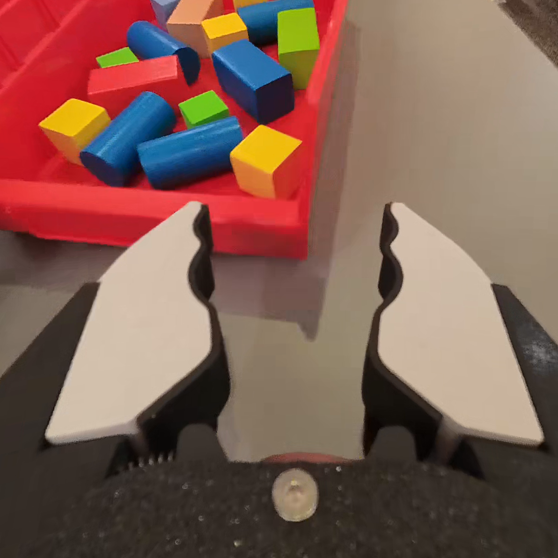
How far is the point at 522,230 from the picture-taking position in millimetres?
195

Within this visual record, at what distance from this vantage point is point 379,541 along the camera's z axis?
1.93 inches

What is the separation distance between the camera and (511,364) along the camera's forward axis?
71mm

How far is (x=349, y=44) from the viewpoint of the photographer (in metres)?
0.297

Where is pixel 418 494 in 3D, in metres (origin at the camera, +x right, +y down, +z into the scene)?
(0.019, 0.027, 0.052)

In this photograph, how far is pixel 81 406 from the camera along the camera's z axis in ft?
0.226

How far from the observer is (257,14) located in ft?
0.905

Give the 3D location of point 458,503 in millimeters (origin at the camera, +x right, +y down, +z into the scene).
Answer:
(24, 28, 51)

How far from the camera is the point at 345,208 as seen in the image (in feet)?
0.711

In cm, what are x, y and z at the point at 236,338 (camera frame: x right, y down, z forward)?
(-1.9, 2.6, 18.9)

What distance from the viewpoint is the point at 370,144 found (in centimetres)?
23.9

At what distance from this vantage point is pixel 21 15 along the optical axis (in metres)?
0.225
